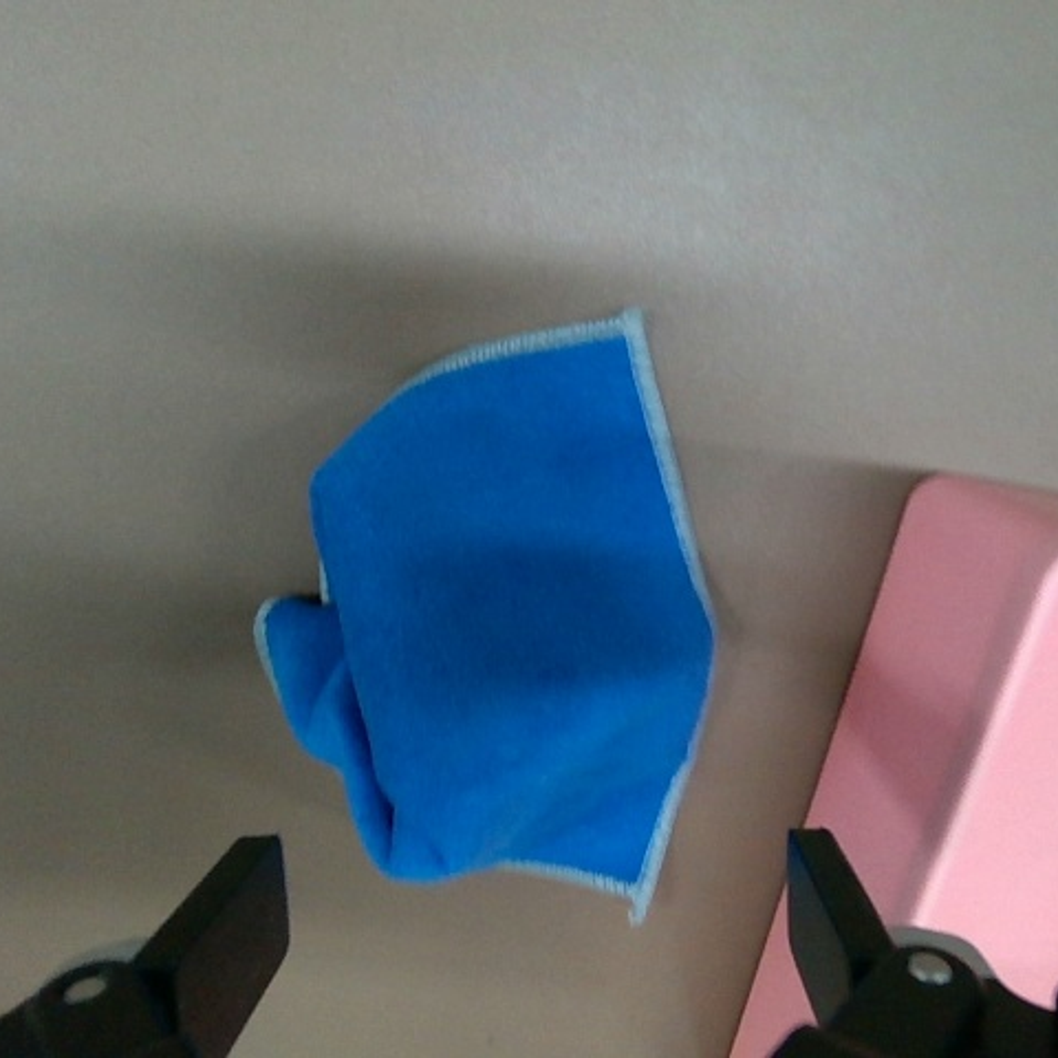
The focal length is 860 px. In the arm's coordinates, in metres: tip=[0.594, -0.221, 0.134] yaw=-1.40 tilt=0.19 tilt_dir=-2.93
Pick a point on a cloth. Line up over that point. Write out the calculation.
Cloth: pixel (514, 664)
Going straight down, the gripper lands at: (554, 620)
Offset right in the picture ~ -0.013 m
Offset up in the picture ~ -0.008 m
Picture right, in the arm's axes = (cos(yaw), sin(yaw)) = (cos(-1.40), sin(-1.40)) = (0.170, -0.985)
Picture up, in the arm's axes = (-sin(yaw), cos(yaw)) = (0.985, 0.170)
Move = offset right * picture right + offset up * picture up = -0.013 * (0.170, -0.985) + (-0.008) * (0.985, 0.170) = (-0.010, 0.011) m
Target = tip + move = (0.594, -0.221) + (-0.010, 0.011) = (0.584, -0.210) m
Length of the move = sqrt((-0.010)**2 + 0.011**2) = 0.015 m
Already lined up (within 0.02 m)? 0.015 < 0.02, so yes
